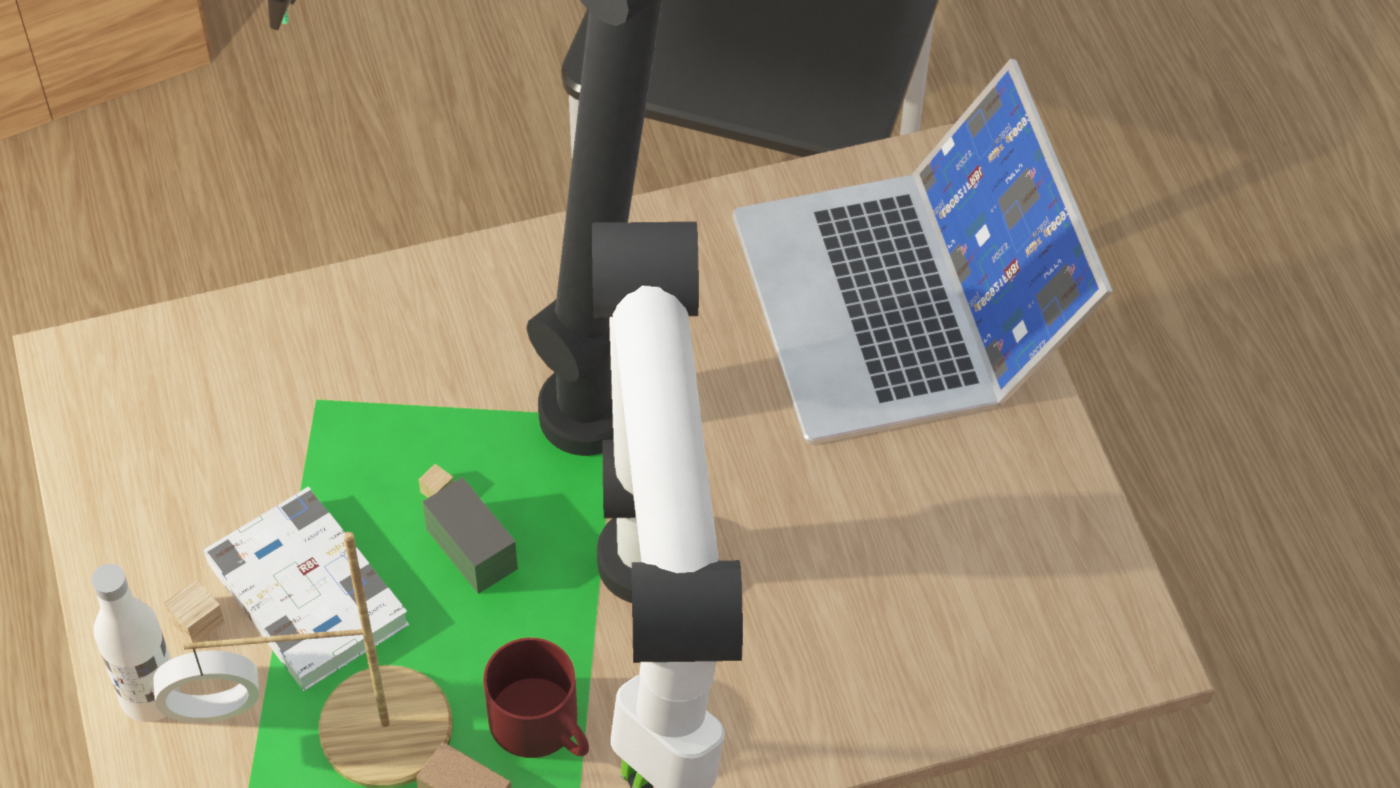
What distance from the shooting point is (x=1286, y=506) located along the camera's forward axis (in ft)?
11.533

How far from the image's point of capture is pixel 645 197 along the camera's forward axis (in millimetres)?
2871

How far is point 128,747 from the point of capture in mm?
2483

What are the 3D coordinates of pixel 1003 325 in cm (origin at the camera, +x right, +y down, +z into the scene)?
(32.3, -7.3, 271.4)

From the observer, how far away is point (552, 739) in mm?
2461

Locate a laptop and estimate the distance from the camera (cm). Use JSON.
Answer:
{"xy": [926, 276], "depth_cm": 279.8}

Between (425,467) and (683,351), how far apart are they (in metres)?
0.744

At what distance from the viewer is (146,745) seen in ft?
8.153

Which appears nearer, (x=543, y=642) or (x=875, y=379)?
(x=543, y=642)

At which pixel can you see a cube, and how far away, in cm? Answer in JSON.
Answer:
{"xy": [194, 612], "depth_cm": 252.3}

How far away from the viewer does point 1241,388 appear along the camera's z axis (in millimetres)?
3624

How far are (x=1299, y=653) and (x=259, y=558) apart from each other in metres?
1.495

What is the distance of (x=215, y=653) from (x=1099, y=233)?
181.5 centimetres

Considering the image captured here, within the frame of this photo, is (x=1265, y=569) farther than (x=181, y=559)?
Yes

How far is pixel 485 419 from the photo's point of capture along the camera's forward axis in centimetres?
270.1

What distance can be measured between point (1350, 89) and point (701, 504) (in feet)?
7.533

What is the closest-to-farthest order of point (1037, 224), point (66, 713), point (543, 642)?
1. point (543, 642)
2. point (1037, 224)
3. point (66, 713)

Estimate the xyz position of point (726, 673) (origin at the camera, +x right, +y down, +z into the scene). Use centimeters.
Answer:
(2.6, 27.8, 253.7)

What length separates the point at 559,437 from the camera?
2.657m
